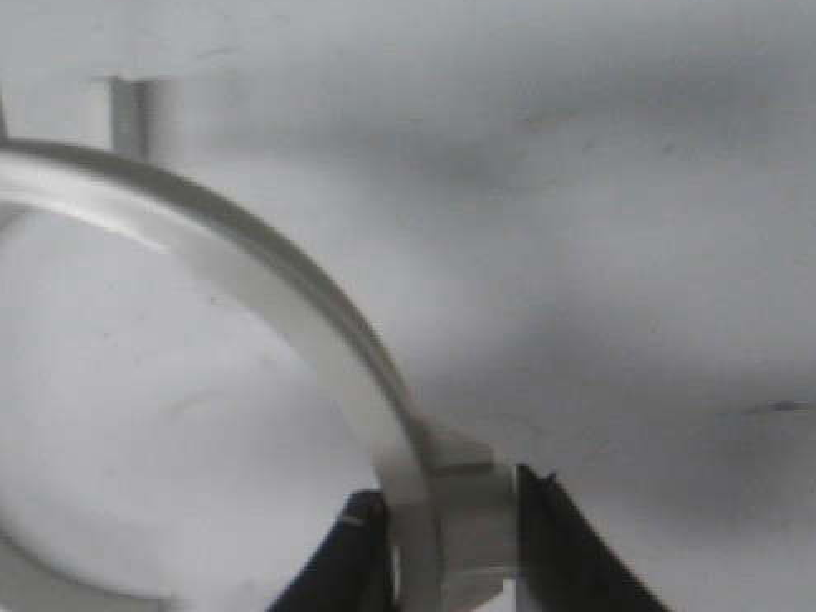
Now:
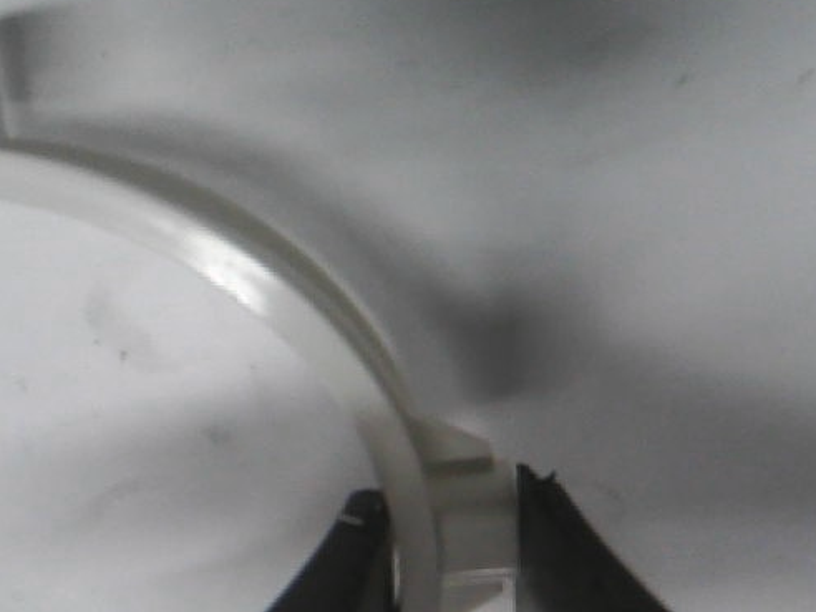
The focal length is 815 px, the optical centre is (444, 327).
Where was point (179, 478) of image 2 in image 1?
[237, 391]
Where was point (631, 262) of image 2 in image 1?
[553, 263]
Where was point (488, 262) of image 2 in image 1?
[458, 255]
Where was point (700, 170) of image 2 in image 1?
[600, 204]
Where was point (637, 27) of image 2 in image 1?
[560, 111]
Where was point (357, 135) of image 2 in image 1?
[378, 165]
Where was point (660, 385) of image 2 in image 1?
[572, 350]
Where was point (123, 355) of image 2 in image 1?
[211, 300]
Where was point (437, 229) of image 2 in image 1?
[426, 231]
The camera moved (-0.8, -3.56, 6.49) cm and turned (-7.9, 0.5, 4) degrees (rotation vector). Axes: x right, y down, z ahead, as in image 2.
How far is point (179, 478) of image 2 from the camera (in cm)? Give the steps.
Same point in image 1: (237, 391)
Lens distortion: small
Corrected for the turn = (237, 391) rotated by (7.9, -0.5, -4) degrees = (231, 293)
Disparity in y = 293 - 478 = -185 px
Pixels from centre = 293 - 327 = -34 px
Depth = (focal length * move down - pixels from centre * move ahead) / disparity = (815 * (-3.56) - (-34) * 6.49) / (-185) = (-2901.4 - (-220.66)) / (-185) = -2680.74 / (-185) = 14.5 cm
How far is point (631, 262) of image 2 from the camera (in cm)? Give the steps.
Same point in image 1: (553, 263)
Lens distortion: small
Corrected for the turn = (553, 263) rotated by (7.9, -0.5, -4) degrees = (539, 141)
Disparity in y = 141 - 262 = -121 px
Pixels from centre = 141 - 327 = -186 px
Depth = (focal length * move down - pixels from centre * move ahead) / disparity = (815 * (-3.56) - (-186) * 6.49) / (-121) = (-2901.4 - (-1207.14)) / (-121) = -1694.26 / (-121) = 14.0 cm
